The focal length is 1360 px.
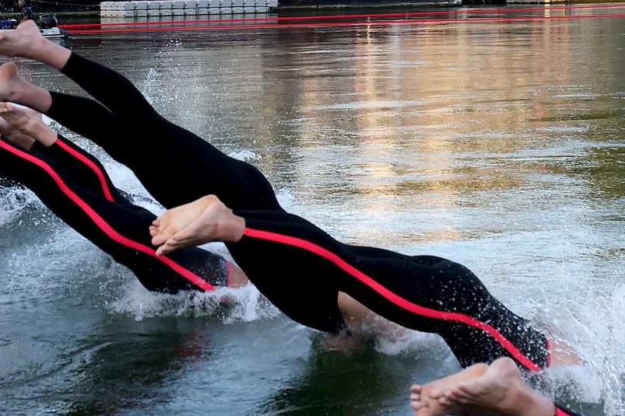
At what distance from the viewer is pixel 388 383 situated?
15.9 feet

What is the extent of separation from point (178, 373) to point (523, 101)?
35.1ft

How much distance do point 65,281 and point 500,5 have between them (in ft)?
140

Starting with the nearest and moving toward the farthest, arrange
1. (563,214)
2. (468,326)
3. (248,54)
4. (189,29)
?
(468,326), (563,214), (248,54), (189,29)

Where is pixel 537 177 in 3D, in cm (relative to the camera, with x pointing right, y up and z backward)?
(155, 21, -954)

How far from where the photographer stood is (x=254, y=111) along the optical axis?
14709 mm

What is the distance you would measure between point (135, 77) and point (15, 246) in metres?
12.9

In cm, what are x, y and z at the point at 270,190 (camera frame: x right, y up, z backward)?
(-16, 7, -506)

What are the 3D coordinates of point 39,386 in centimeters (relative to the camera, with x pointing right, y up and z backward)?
(-99, -64, -487)

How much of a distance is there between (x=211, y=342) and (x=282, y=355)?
0.36 meters

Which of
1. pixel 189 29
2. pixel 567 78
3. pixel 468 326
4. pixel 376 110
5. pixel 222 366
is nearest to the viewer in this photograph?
pixel 468 326

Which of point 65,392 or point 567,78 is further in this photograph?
point 567,78

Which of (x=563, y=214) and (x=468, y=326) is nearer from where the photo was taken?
(x=468, y=326)

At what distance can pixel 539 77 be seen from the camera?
721 inches

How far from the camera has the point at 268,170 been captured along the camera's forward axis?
33.5 ft

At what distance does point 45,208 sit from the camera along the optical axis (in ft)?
26.7

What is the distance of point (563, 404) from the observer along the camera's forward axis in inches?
175

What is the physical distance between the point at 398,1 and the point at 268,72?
85.3 ft

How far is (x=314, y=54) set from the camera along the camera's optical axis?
2477 cm

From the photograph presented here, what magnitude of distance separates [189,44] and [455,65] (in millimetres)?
9232

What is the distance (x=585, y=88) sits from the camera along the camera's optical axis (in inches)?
658

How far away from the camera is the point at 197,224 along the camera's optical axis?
3599 millimetres

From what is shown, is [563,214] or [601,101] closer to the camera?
[563,214]
